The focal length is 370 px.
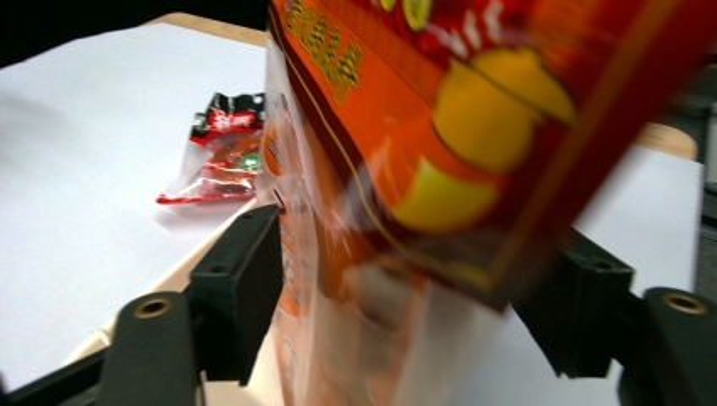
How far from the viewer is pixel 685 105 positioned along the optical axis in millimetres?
1417

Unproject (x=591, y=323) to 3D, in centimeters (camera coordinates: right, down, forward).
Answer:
(4.4, 2.3, 6.9)

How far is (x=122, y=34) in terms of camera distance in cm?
56.4

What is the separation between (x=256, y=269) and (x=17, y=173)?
400 mm

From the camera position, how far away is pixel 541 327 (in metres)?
0.080

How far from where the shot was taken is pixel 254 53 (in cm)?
48.6

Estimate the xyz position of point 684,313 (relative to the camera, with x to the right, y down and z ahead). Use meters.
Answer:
(0.054, 0.018, 0.060)

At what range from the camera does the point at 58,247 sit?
0.275 metres

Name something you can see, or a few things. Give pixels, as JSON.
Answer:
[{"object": "bag", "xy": [440, 153]}]

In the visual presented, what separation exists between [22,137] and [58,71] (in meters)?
0.157

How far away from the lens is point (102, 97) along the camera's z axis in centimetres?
43.1

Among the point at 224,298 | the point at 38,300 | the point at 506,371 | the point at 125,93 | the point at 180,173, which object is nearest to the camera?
the point at 224,298

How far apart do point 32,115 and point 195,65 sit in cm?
18.6

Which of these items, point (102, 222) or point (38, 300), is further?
point (102, 222)

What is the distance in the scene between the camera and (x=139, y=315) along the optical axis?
0.060 meters

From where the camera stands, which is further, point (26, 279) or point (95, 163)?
point (95, 163)

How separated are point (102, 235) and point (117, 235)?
0.041 ft

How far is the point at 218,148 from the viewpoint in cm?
31.8
